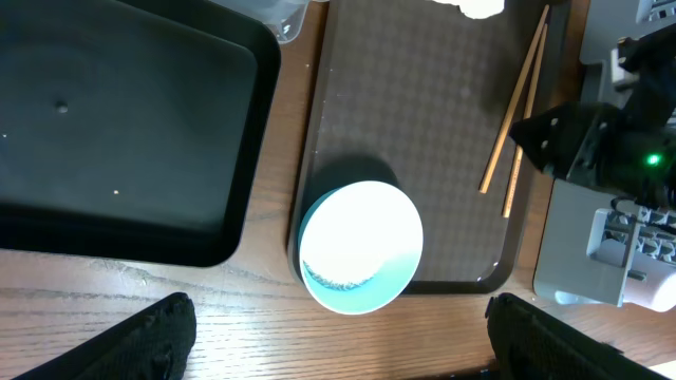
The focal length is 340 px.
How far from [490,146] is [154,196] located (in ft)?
1.165

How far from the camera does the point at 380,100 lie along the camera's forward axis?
33.7 cm

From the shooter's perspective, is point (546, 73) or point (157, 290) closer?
point (157, 290)

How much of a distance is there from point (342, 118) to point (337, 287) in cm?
16.1

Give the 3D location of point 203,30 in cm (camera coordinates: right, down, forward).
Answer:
(-10.6, -12.4, 26.4)

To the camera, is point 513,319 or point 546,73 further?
point 546,73

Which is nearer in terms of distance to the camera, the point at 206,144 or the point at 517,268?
the point at 206,144

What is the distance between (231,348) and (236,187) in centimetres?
14.9

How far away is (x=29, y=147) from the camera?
0.233m

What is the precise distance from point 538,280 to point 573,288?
0.045m

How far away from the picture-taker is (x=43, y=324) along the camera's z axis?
25.0 centimetres

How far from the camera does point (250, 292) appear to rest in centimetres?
31.1

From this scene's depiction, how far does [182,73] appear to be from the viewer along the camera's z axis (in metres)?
0.264

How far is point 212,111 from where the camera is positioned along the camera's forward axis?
277 millimetres

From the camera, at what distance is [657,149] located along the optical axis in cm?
23.7

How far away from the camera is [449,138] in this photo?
377mm

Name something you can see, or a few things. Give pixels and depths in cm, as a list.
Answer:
- black tray [127,126]: 25.4 cm
- mint-green bowl [361,248]: 33.6 cm

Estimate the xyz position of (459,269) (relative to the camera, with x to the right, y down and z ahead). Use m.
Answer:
(0.143, 0.095, 0.410)
